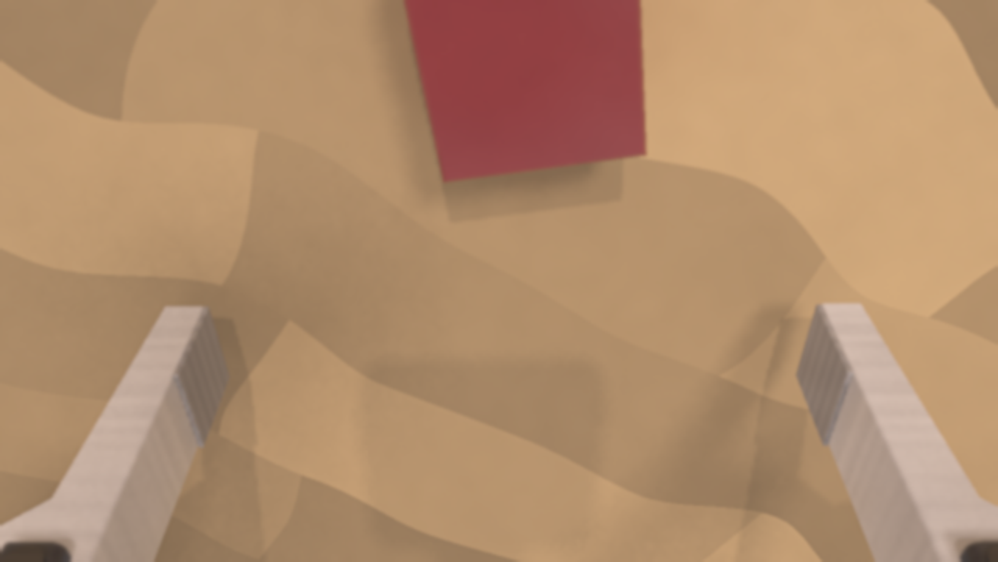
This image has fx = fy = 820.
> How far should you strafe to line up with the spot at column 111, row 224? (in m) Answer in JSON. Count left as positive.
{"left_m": 0.062}
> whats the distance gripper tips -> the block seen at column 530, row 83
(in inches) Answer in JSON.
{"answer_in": 1.8}
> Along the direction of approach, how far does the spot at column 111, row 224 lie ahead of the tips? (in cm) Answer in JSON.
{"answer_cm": 1.0}
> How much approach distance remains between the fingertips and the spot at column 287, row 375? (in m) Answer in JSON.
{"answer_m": 0.010}
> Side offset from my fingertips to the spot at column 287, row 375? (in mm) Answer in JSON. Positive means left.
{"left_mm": 40}
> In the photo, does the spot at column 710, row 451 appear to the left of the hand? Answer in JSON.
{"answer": false}
